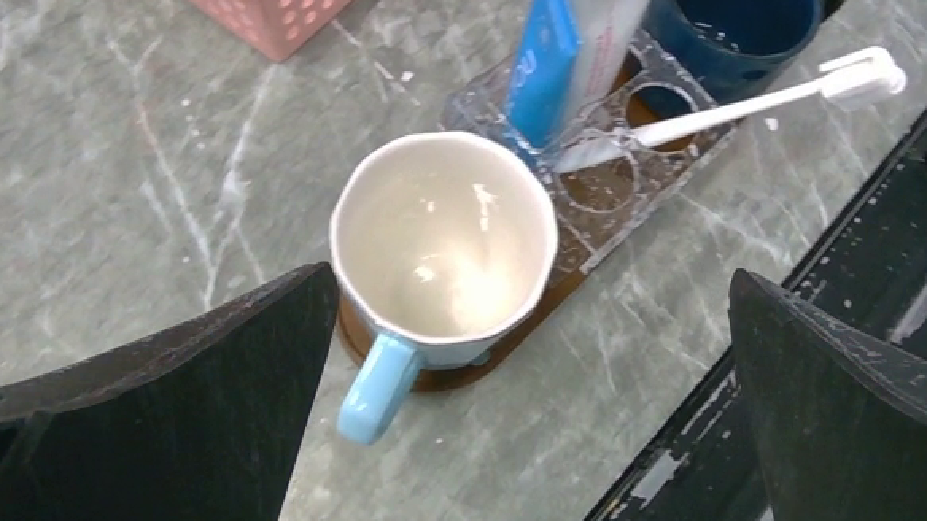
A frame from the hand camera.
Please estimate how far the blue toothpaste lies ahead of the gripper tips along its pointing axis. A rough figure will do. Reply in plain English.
Moving straight along its axis, the tool tip reaches the level of the blue toothpaste after 14 centimeters.
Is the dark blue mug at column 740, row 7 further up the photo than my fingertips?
Yes.
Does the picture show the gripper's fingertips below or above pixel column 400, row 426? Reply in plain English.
The gripper's fingertips appear above pixel column 400, row 426 in the picture.
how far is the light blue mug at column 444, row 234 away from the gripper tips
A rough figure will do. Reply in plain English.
The straight-line distance between the gripper tips and the light blue mug at column 444, row 234 is 15 centimeters.
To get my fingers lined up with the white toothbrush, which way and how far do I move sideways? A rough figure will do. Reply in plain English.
Compared with the fingertips, the white toothbrush sits off to the side by 13 centimeters to the right.
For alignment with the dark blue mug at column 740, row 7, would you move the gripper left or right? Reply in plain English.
The dark blue mug at column 740, row 7 is positioned to the gripper's right.
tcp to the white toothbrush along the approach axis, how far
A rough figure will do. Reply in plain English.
To be level with the white toothbrush, the gripper must still advance 13 centimeters.
